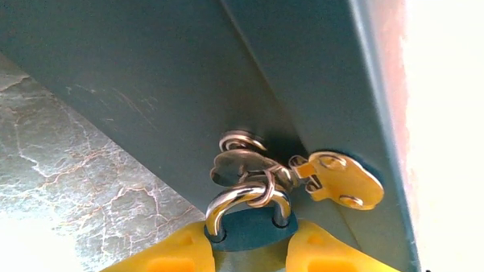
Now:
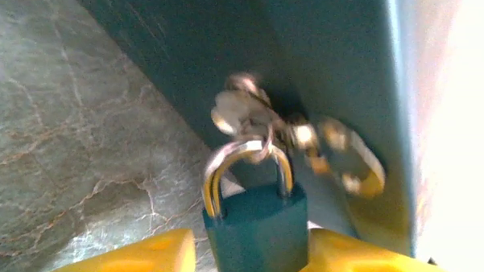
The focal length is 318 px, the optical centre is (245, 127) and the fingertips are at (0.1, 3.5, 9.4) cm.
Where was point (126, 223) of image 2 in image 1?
[138, 220]
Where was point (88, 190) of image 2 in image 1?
[115, 193]
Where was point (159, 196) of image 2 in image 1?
[162, 202]
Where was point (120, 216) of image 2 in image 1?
[134, 214]
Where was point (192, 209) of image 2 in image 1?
[187, 214]
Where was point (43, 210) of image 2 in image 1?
[86, 205]
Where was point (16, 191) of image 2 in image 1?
[72, 191]
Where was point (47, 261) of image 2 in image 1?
[86, 241]
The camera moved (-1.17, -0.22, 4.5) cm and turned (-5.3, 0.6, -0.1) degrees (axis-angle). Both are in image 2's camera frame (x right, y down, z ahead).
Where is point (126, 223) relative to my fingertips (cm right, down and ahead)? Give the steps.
Same point in image 1: (138, 220)
Lens distortion: small
Corrected for the turn = (138, 220) rotated by (5.3, -0.6, 0.1) degrees = (137, 189)
Shift in y = 189 − 223 = -34 px
Pixels from centre = 189 − 127 = 62 px
Depth = (focal length × move down − pixels from centre × move ahead) / shift = (318 × (-0.22) − 62 × 4.5) / (-34) = (-69.96 − 279) / (-34) = -348.96 / (-34) = 10.3 cm
Right of the camera = (x − centre x) × depth / focal length = (126 − 245) × 10.3 / 318 = -3.9 cm
Down from the camera = (y − centre y) × depth / focal length = (223 − 127) × 10.3 / 318 = 3.1 cm
Offset = (right, down, depth) − fingertips = (-3.9, 3.1, 10.3) − (0.1, 3.5, 9.4) = (-4.0, -0.4, 0.9) cm
Would closing now pinch that exact spot? maybe
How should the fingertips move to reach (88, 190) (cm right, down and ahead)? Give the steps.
Same point in image 1: (115, 193)
Lens distortion: small
Corrected for the turn = (115, 193) rotated by (5.3, -0.6, 0.1) degrees = (113, 163)
Shift in y = 163 − 190 = -27 px
Pixels from centre = 163 − 127 = 36 px
Depth = (focal length × move down − pixels from centre × move ahead) / shift = (318 × (-0.22) − 36 × 4.5) / (-27) = (-69.96 − 162) / (-27) = -231.96 / (-27) = 8.6 cm
Right of the camera = (x − centre x) × depth / focal length = (88 − 245) × 8.6 / 318 = -4.2 cm
Down from the camera = (y − centre y) × depth / focal length = (190 − 127) × 8.6 / 318 = 1.7 cm
Offset = (right, down, depth) − fingertips = (-4.2, 1.7, 8.6) − (0.1, 3.5, 9.4) = (-4.3, -1.8, -0.8) cm
Would closing now pinch that exact spot? no
